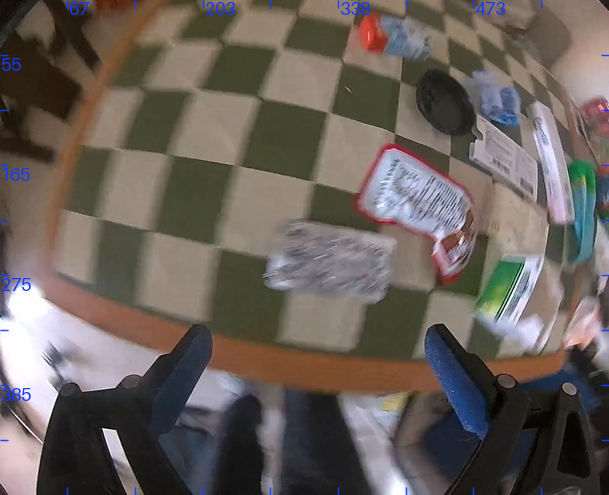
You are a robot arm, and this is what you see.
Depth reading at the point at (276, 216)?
~0.239 m
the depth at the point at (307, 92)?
~0.241 m
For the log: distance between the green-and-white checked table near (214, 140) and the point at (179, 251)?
~0.114 m
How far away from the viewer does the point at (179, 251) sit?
~0.230 m
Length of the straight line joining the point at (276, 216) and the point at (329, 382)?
~0.177 m
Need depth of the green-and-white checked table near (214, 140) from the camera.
~0.232 m
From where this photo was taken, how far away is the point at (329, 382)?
~0.244 m
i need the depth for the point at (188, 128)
~0.229 m
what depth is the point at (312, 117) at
~0.242 m
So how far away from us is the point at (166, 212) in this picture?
~0.228 m
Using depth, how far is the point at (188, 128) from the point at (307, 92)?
~0.129 m
